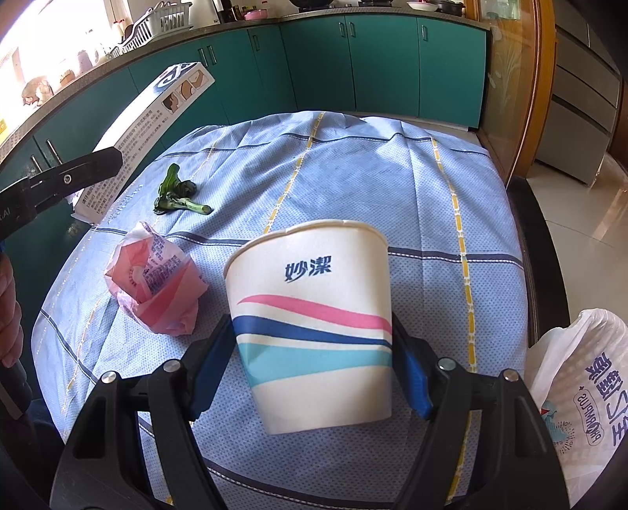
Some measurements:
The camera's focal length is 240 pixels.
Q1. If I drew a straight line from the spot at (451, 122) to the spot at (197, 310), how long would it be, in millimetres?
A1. 1695 millimetres

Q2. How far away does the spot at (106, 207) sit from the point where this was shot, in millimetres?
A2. 109 millimetres

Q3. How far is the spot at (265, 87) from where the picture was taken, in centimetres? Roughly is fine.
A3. 111 centimetres

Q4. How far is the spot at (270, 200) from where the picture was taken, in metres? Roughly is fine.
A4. 0.22 metres

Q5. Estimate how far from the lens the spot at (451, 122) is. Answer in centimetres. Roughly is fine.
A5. 120 centimetres

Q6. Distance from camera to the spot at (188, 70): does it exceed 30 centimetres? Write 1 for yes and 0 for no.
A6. 0

